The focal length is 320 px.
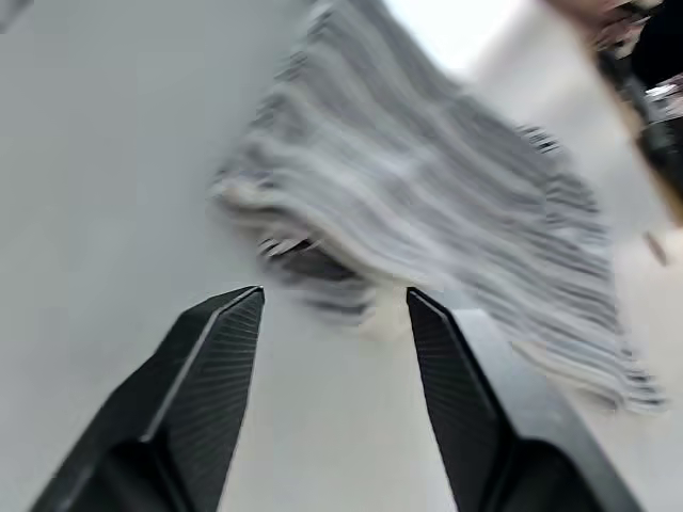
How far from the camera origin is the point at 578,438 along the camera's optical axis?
50 mm

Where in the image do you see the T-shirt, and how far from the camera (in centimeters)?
[427, 204], 20.3 centimeters

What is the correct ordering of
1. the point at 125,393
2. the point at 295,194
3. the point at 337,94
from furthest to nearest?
the point at 337,94 → the point at 295,194 → the point at 125,393

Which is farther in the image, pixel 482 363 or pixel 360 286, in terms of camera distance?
pixel 360 286

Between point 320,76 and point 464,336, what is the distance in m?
0.185

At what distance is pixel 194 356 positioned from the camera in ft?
0.204

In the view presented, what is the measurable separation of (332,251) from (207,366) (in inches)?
3.54

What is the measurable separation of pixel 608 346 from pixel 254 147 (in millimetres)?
276

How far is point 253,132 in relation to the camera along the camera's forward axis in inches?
6.41

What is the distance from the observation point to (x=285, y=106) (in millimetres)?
170

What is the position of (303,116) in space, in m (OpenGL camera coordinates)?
(-0.019, 0.085, -0.173)

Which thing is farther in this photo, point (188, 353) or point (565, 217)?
point (565, 217)

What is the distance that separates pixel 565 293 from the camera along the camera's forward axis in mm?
240

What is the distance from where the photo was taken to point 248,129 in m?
0.168

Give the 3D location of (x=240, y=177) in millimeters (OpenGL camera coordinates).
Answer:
(-44, 44, -144)

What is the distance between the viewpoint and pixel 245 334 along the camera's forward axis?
88mm

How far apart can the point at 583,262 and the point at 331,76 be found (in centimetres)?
24.1

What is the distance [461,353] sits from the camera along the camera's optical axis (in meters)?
0.064
